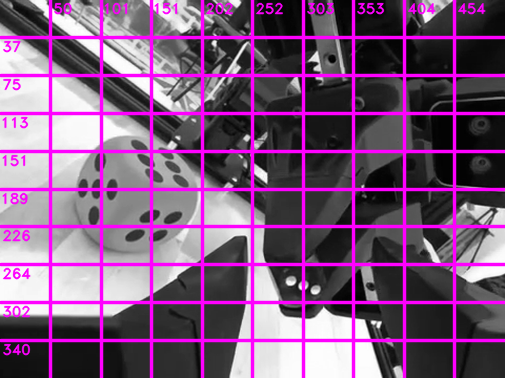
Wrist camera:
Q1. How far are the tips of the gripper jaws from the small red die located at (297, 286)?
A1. Approximately 0.5in

